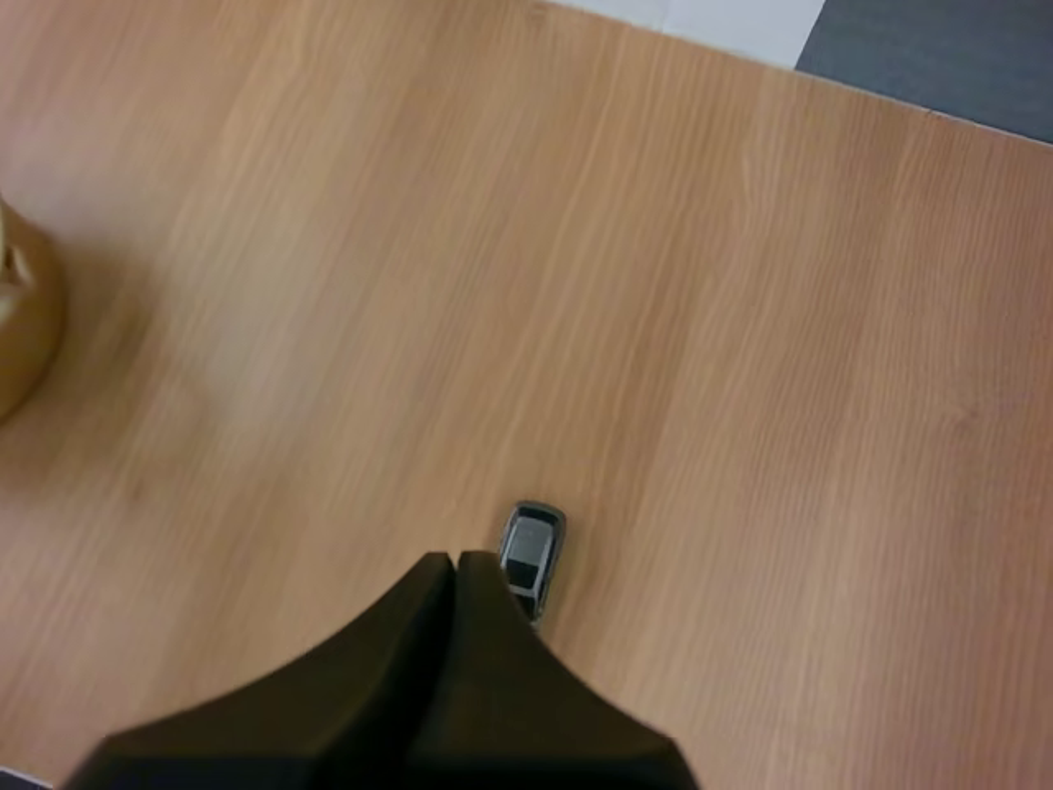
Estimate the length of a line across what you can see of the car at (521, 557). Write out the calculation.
Physical size ≈ 2.3 cm
Edge pixels: (500, 551), (552, 567)
Size in pixels = √((552 - 500)² + (567 - 551)²) = 54 px
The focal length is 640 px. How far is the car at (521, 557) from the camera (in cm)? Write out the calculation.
Distance from the camera = focal length × physical size / size in pixels = 640 × 2.3 / 54 = 27.3 cm
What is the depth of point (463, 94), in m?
0.328
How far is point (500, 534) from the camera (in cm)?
29.4
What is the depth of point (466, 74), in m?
0.330
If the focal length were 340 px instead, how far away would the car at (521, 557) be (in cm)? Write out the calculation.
Distance from the camera = focal length × physical size / size in pixels = 340 × 2.3 / 54 = 14.5 cm
